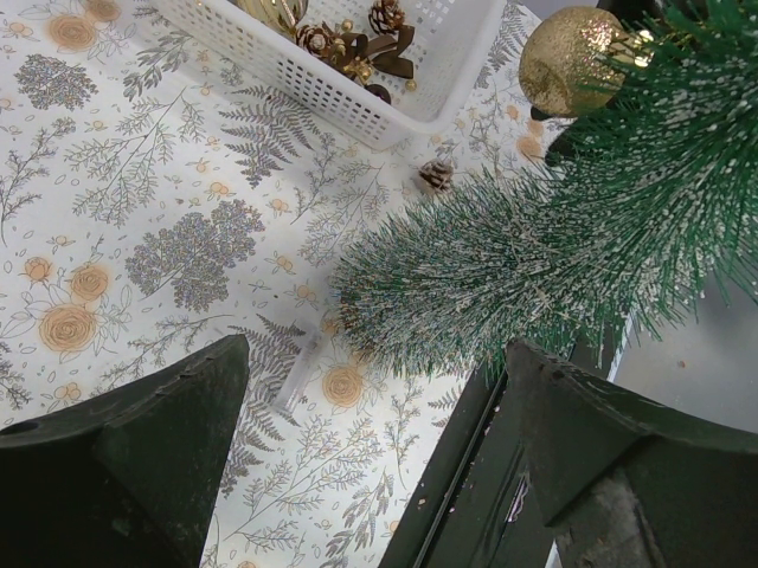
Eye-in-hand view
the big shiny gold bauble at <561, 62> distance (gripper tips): 12 cm
